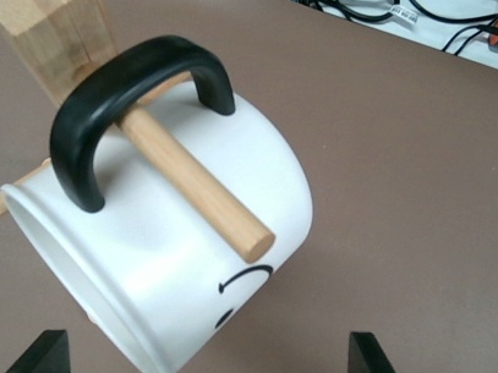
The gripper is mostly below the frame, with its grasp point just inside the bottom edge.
Which way should you move, and how far in each direction, so you point directly at the rack peg at x=187, y=180?
a) 2 millimetres left, 66 millimetres up
b) 2 millimetres left, 66 millimetres down
Answer: a)
